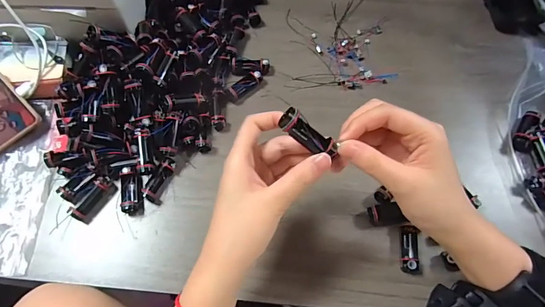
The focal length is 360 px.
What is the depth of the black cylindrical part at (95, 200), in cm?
37.1
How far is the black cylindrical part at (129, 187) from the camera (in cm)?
37.5
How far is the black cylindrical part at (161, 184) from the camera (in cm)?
37.9
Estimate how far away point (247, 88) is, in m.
0.421
